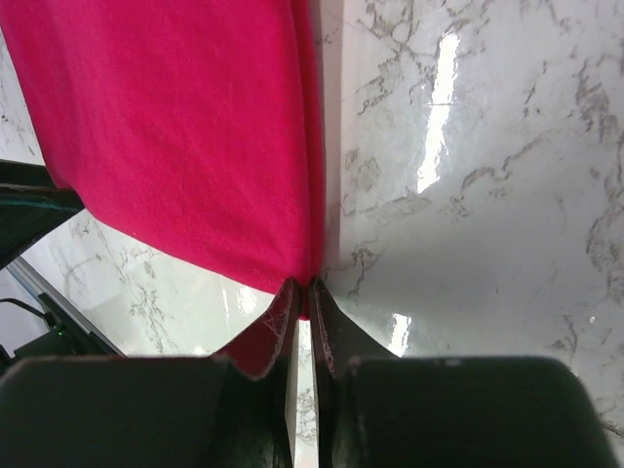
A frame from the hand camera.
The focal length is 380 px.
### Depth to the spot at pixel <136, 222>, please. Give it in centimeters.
Approx. 20.8 cm.

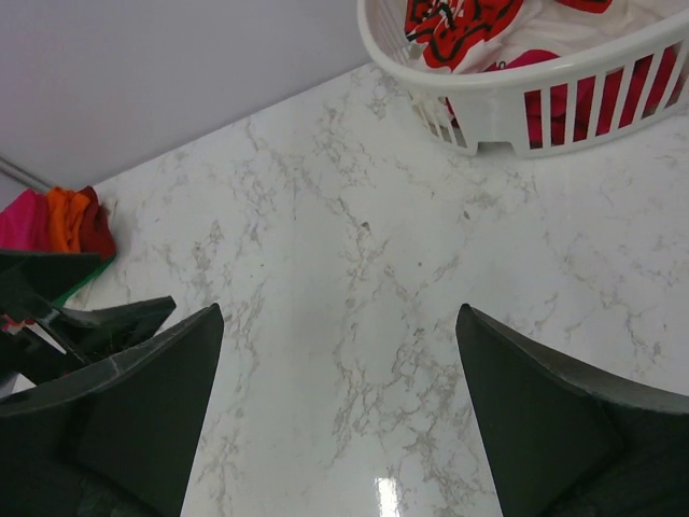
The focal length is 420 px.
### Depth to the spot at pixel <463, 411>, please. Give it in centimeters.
Approx. 41.0 cm.

